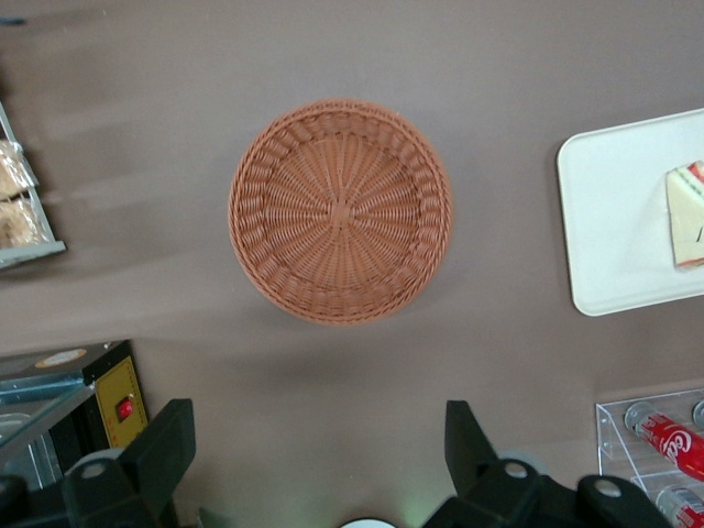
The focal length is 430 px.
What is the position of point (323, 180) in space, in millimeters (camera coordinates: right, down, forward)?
(-43, -123, 593)

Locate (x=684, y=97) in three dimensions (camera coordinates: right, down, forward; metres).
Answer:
(0.458, -0.240, 0.591)

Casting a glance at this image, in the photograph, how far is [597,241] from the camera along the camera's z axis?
62.3 cm

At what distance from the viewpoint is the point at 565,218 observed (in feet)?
2.023

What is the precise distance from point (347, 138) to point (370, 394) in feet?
1.260

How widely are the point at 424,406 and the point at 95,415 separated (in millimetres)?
459

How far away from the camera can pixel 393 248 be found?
609 millimetres

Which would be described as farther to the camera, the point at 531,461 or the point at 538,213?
the point at 531,461

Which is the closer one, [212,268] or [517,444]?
[212,268]

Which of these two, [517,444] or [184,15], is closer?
[184,15]

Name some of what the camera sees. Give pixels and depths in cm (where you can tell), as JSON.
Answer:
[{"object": "cream tray", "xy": [616, 219], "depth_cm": 61.7}, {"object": "reddish-brown wicker basket", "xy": [342, 210], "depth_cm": 59.9}, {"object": "sandwich", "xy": [689, 215]}]

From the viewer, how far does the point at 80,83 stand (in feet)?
1.906

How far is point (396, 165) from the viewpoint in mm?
588

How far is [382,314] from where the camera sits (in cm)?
58.6

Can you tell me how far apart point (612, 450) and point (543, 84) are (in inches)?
22.60

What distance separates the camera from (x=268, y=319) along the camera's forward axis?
642 mm

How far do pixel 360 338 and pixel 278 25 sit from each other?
17.81 inches

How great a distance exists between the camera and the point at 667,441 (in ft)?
1.912
